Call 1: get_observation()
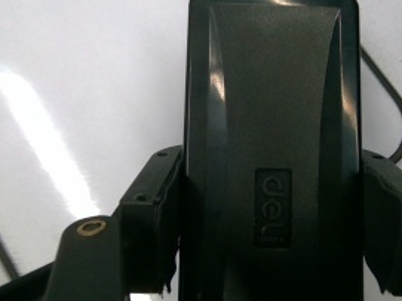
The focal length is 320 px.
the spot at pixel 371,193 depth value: 7.1 cm
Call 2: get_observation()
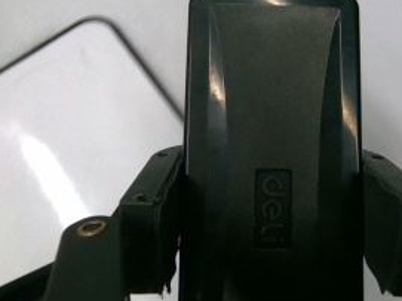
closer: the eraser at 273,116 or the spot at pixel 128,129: the eraser at 273,116
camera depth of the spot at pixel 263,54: 7.7 cm
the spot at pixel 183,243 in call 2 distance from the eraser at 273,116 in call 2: 3.7 cm
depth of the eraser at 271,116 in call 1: 7.6 cm
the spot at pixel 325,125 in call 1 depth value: 7.5 cm
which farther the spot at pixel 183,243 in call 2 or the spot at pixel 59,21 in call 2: the spot at pixel 59,21 in call 2
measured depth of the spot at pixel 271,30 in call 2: 7.8 cm
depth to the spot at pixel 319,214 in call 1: 7.3 cm
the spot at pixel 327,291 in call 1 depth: 7.2 cm
